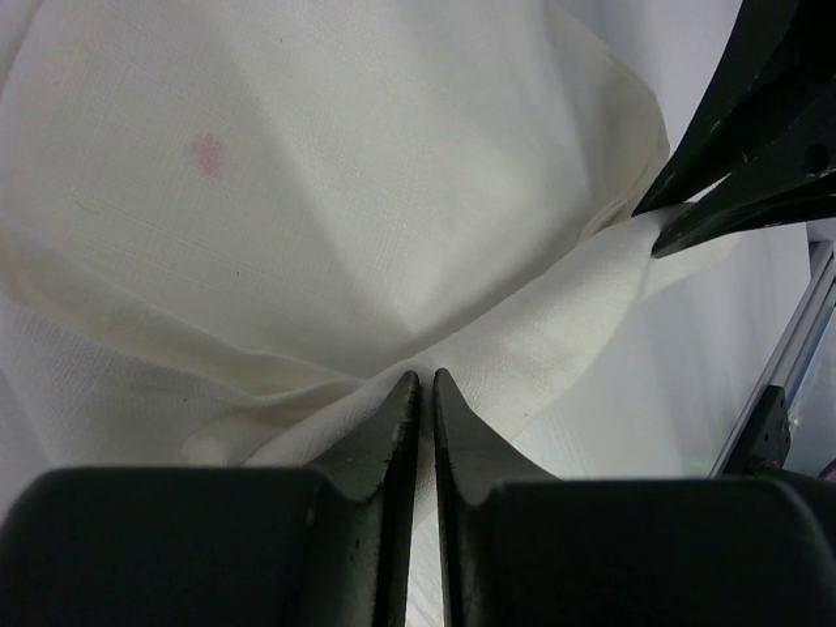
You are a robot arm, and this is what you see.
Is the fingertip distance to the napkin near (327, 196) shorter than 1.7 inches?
No
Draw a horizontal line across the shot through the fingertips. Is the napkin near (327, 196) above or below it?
Above
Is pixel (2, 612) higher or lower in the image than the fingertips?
Lower
